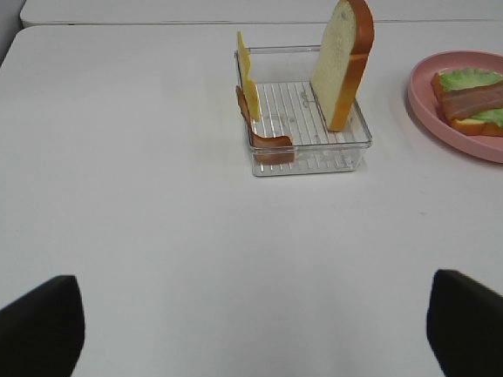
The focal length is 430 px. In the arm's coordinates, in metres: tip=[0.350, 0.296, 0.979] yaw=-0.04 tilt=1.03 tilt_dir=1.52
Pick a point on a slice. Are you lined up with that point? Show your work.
Slice: pixel (347, 41)
Where the gripper would land if lowered vertically: below the image
Gap right in the image: about 0.106 m
Gap up in the image: about 0.366 m
Image right, in the arm's axes = (cos(yaw), sin(yaw)) = (cos(-0.04), sin(-0.04)) = (0.999, -0.040)
Image up, in the arm's axes = (-sin(yaw), cos(yaw)) = (0.040, 0.999)
Move = gap right * image right + gap up * image up = 0.106 * (0.999, -0.040) + 0.366 * (0.040, 0.999) = (0.121, 0.361) m
Goal = tip + move = (0.350, 0.296) + (0.121, 0.361) = (0.471, 0.657) m
Length of the move = sqrt(0.121^2 + 0.361^2) = 0.381 m
Lined up (within 0.02 m)? 0.381 >= 0.02, so no
